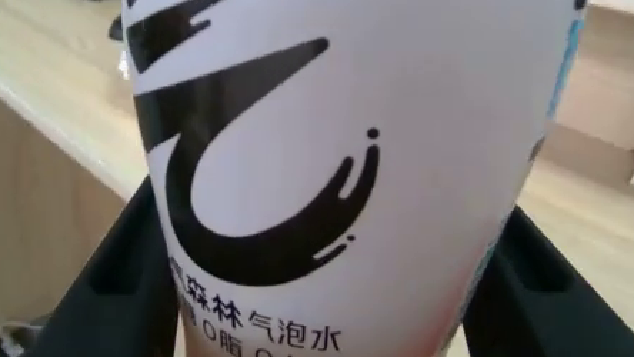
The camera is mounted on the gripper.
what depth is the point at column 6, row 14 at The estimated depth of the point at column 6, row 14 from the camera is 67 cm.
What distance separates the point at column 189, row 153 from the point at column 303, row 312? The direct distance between the point at column 189, row 153 and the point at column 303, row 312 works out to 3 cm.
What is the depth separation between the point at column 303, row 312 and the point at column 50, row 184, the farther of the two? Subtracting the depth of the point at column 303, row 312 from that of the point at column 50, row 184 gives 106 cm.
